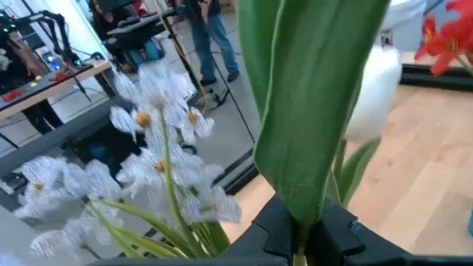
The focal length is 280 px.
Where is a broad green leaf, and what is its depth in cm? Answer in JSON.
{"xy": [326, 29], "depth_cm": 6.3}
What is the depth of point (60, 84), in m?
2.253
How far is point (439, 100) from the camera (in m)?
0.582
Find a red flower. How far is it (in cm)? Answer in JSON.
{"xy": [454, 40], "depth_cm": 18.3}
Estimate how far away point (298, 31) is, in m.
0.065
